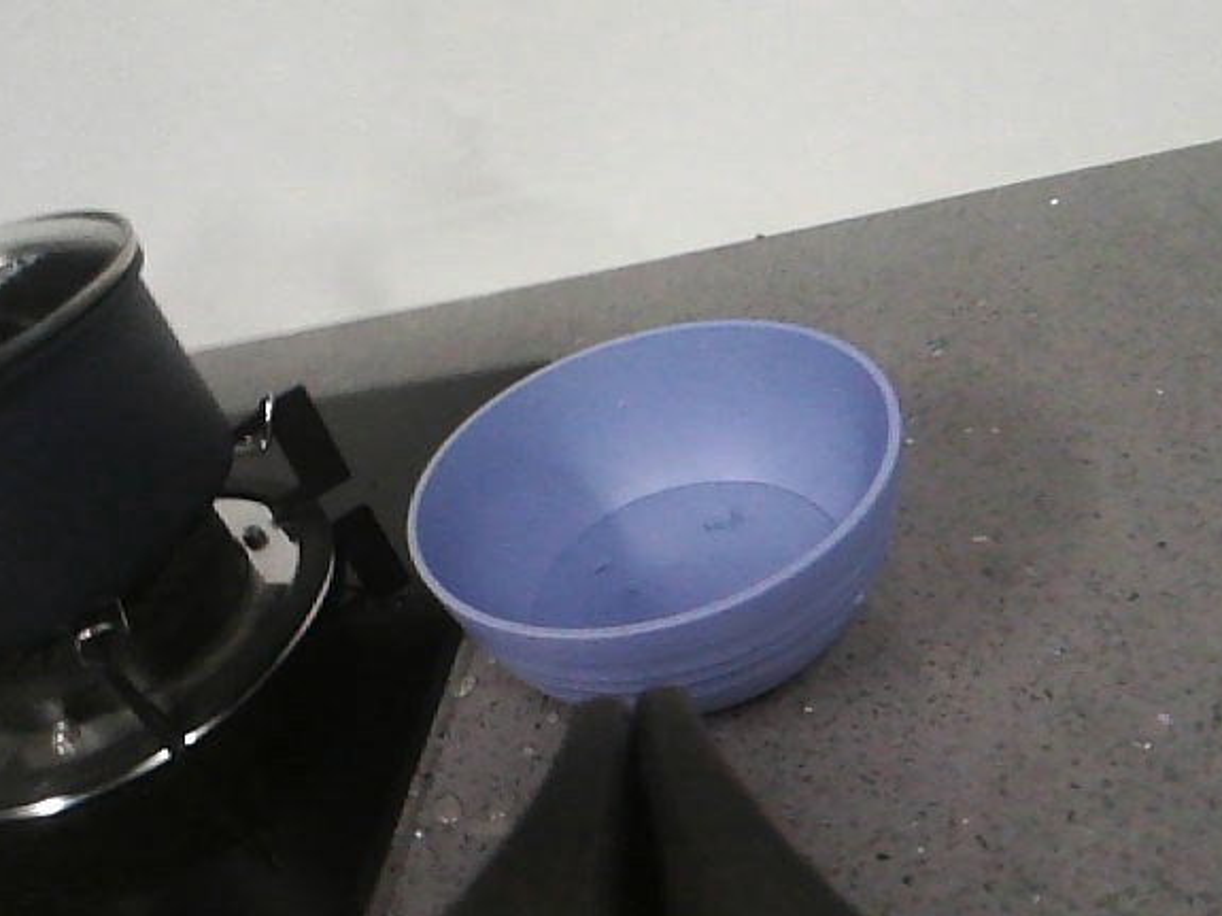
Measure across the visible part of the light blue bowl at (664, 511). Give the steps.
Actual size ≈ 14.3 cm
Edges: (415, 491), (891, 527)
Apparent size = √((891 − 415)² + (527 − 491)²) = 477 px
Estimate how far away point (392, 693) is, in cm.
35.5
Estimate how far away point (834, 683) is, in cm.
31.2
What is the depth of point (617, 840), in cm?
8.3
